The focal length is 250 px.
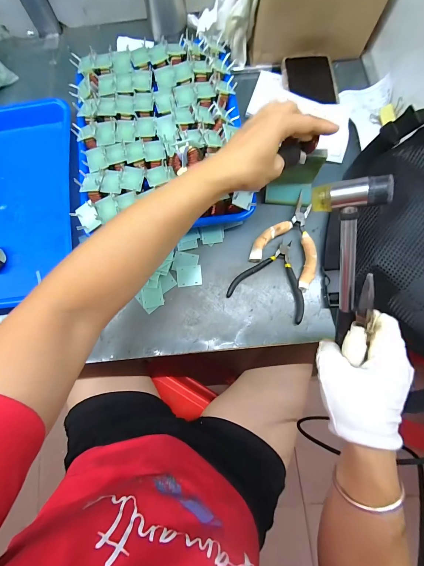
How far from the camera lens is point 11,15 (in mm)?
437

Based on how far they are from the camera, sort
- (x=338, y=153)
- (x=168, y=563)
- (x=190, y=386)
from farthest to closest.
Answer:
(x=190, y=386) → (x=338, y=153) → (x=168, y=563)

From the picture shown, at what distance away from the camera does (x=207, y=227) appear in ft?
1.213

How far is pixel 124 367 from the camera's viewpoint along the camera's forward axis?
659 millimetres

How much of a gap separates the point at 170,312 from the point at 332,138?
14.25 inches

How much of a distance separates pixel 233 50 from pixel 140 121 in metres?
0.210

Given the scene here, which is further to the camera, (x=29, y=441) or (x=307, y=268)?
(x=307, y=268)

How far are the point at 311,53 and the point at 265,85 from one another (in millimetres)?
91

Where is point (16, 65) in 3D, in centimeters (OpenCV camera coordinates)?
(-35.0, -38.8, 43.3)

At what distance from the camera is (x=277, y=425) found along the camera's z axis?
49.4 cm

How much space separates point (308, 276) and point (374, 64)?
15.37 inches

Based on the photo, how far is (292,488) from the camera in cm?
47.6

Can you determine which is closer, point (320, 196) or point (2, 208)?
point (320, 196)

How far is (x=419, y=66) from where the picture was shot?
1.178 feet

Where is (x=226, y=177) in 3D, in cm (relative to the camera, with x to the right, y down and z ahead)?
(1.4, -10.5, 25.2)

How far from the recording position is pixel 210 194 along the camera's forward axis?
0.825ft

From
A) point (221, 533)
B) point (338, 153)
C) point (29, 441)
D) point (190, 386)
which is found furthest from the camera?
point (190, 386)

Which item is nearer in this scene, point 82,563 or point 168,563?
point 82,563

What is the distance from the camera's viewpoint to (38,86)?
0.451 metres

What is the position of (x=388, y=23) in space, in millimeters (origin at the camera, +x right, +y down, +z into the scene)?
(269, -398, 401)

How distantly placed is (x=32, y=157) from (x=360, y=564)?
664 mm

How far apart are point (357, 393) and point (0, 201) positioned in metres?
0.529

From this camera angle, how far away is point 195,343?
33.7 centimetres
